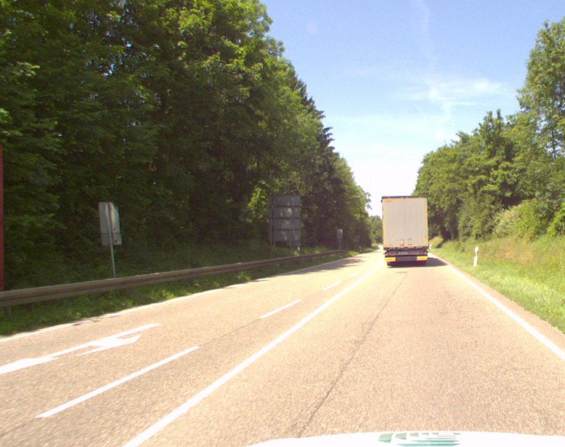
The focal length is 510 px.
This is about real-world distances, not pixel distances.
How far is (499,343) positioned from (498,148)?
44822 millimetres

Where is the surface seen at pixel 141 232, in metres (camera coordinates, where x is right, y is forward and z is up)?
(-5.74, 25.02, -0.43)

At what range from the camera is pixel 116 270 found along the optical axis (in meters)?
19.7

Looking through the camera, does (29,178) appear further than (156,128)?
No

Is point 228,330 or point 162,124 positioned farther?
point 162,124

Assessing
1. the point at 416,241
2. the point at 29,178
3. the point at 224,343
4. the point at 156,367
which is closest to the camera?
the point at 156,367

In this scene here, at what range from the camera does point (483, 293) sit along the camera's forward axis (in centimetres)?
1337

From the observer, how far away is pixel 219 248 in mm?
32658

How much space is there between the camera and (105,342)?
9.33 meters

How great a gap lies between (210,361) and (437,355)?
2.97m

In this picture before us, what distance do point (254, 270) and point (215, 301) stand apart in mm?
15868

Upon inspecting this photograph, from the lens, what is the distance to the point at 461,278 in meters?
18.7

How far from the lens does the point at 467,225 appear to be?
58319mm

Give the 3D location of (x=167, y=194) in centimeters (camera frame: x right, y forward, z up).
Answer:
(-485, 2608, 131)

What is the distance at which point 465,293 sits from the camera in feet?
44.9

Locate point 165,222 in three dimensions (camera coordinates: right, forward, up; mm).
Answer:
(-5436, 28422, 37)

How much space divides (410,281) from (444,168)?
5639 centimetres

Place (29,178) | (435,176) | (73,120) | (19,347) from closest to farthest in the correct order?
(19,347) < (29,178) < (73,120) < (435,176)

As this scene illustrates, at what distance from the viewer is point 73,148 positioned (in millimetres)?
19284

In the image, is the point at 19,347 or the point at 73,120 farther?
the point at 73,120

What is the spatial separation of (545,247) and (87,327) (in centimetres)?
1824

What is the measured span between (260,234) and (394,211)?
18.8 m

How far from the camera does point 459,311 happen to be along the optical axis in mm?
10366
